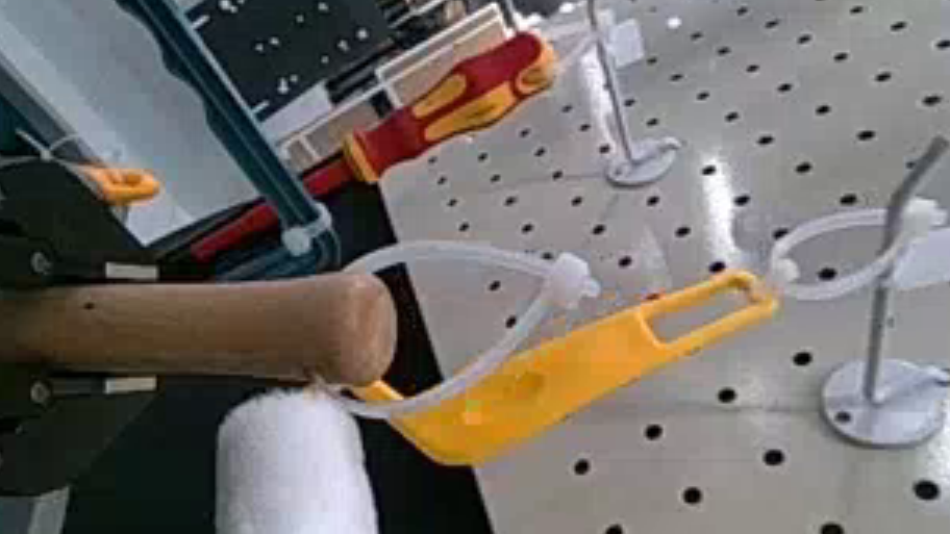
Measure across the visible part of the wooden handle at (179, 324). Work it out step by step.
Real size ≈ 1.5 cm
Endpoints: (179, 285), (179, 373)
Size in pixels = 373 − 285 = 88 px
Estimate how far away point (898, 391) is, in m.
0.212
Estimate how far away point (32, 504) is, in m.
0.203
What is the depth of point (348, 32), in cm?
500.7
